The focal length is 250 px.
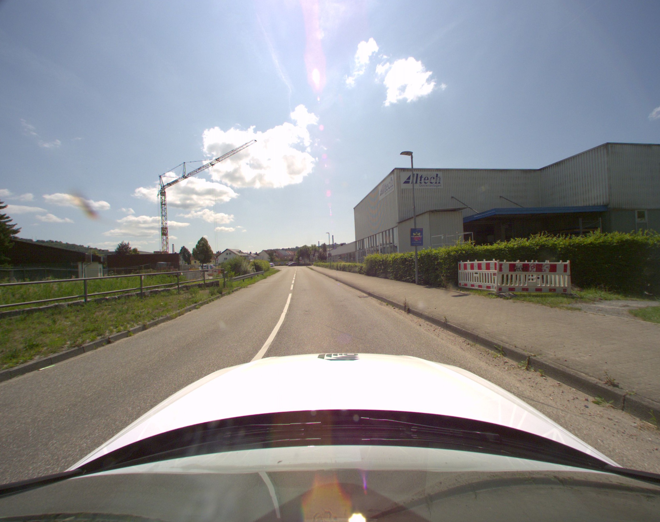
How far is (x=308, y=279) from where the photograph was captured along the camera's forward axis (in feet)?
72.2

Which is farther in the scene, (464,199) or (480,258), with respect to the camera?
(464,199)

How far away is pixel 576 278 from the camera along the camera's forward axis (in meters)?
9.46

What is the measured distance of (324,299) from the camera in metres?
9.96

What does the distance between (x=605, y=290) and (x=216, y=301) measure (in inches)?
614

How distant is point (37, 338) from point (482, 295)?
36.6 feet

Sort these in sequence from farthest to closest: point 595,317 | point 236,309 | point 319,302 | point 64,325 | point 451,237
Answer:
point 451,237, point 319,302, point 236,309, point 64,325, point 595,317

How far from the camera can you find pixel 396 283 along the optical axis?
44.2 ft

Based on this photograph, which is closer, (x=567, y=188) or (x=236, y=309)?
(x=236, y=309)

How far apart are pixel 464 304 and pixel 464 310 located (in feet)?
2.86

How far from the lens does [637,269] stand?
9331 millimetres

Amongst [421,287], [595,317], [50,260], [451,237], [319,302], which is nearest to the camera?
[595,317]

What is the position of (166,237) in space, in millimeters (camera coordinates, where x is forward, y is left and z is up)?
(77116, 52605, 6662)

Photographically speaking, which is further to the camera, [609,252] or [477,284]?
[609,252]

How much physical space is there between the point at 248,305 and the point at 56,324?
189 inches

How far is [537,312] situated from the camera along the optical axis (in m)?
5.48

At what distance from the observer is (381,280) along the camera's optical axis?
1597cm

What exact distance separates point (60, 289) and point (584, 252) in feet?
107

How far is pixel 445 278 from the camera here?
10.3m

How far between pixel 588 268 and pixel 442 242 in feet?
19.2

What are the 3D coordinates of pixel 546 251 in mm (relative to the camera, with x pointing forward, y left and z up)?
(9432, -8077, 314)

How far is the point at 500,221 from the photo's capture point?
22.8m

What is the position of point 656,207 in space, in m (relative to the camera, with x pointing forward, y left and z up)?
(19.33, -25.20, 4.03)
